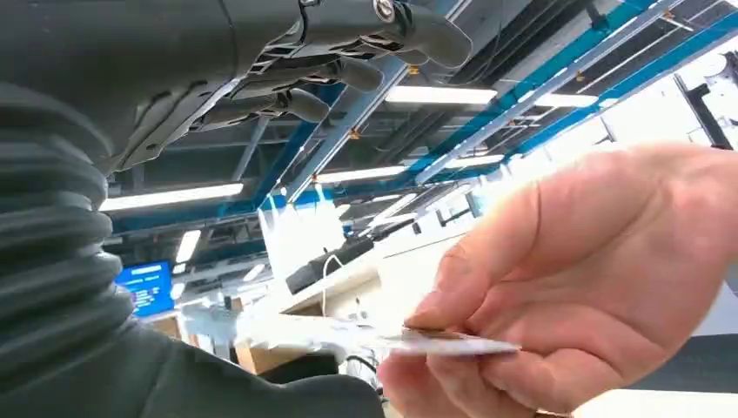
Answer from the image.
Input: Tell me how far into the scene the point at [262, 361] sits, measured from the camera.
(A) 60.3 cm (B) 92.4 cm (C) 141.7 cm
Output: B
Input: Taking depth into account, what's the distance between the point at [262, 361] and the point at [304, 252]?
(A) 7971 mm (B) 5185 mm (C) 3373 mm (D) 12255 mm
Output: C
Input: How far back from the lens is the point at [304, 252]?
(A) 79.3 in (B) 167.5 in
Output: B
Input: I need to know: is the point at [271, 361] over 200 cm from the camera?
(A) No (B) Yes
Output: A
